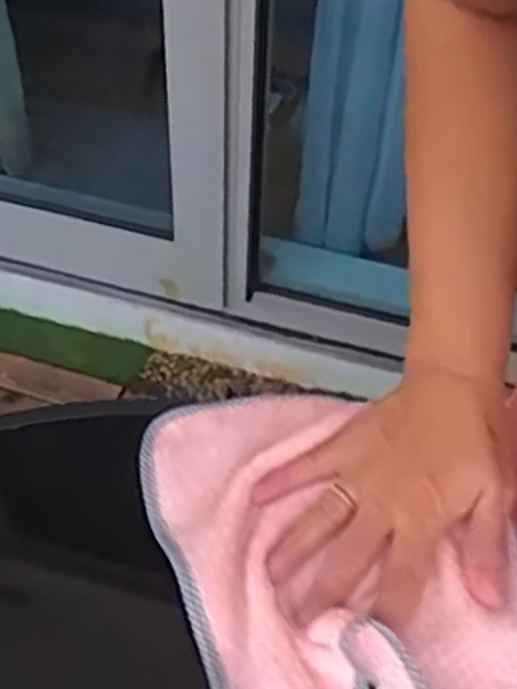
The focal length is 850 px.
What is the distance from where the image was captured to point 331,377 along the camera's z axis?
1396mm

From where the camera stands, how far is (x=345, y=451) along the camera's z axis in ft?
1.611

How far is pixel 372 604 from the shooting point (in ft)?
1.461

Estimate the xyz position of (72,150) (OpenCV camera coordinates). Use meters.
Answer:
(-0.399, -0.417, 1.783)

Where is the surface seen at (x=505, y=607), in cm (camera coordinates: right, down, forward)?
(12.4, 13.1, 43.8)

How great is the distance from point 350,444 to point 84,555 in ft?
4.686

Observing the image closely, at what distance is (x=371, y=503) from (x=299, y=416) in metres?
0.076

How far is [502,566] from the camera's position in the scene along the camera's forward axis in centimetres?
44.6

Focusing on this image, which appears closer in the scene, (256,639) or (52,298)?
(256,639)

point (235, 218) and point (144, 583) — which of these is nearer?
point (235, 218)

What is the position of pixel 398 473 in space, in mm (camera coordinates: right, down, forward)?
(77, 70, 473)

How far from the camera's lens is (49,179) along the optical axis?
68.60 inches

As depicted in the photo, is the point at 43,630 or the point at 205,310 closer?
the point at 205,310

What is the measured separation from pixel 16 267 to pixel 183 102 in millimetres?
486

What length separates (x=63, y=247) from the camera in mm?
1381

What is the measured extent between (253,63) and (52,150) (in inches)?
31.53

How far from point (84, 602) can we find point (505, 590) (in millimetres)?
1495

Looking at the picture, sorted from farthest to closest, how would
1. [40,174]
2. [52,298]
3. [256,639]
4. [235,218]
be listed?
[40,174]
[52,298]
[235,218]
[256,639]

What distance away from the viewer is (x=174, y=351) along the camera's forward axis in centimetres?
145.6

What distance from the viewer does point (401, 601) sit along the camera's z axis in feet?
1.472

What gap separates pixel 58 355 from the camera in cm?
145.7

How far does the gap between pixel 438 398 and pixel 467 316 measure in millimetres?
52

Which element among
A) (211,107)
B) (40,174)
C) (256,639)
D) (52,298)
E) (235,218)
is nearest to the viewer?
(256,639)
